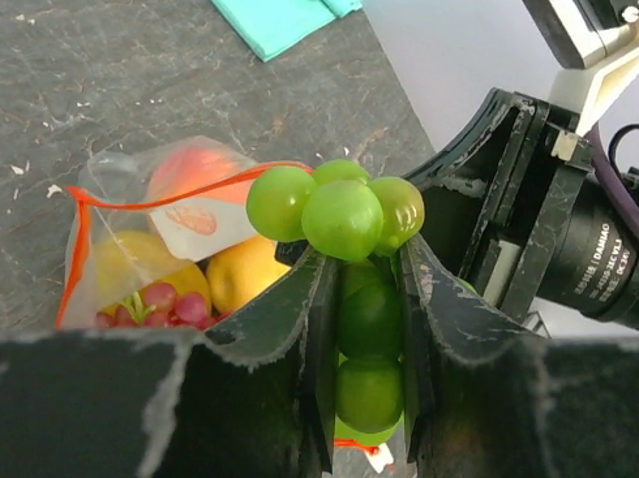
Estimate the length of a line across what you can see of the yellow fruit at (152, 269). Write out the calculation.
Physical size: about 6.3 cm
Edge pixels: (95, 272), (196, 267)
Size in pixels = sqrt((196 - 95)^2 + (272 - 267)^2) = 101 px
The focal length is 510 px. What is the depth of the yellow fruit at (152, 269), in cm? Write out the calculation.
Depth = focal length * physical size / size in pixels = 510 * 6.3 / 101 = 31.8 cm
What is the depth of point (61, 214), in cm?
35.0
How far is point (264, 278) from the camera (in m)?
0.36
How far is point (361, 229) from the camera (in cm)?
11.7
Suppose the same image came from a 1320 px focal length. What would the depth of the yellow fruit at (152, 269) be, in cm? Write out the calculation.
Depth = focal length * physical size / size in pixels = 1320 * 6.3 / 101 = 82.3 cm
